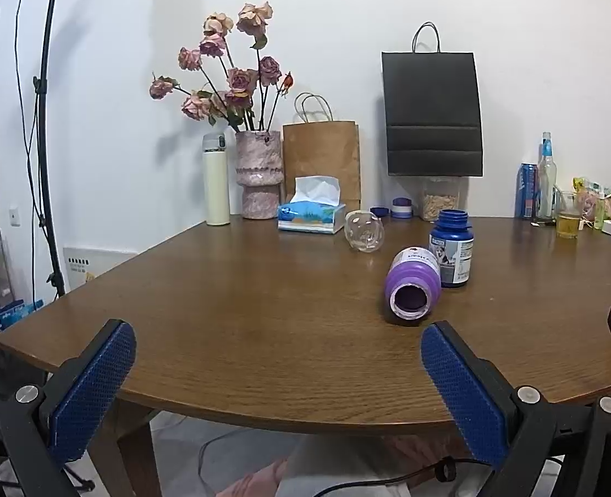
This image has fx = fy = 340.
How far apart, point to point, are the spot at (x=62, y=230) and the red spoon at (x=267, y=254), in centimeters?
Not visible
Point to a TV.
TV not visible
What distance separates the spot at (x=199, y=55) from the dark blue plastic bottle at (x=453, y=248), in centimeters?
74.7
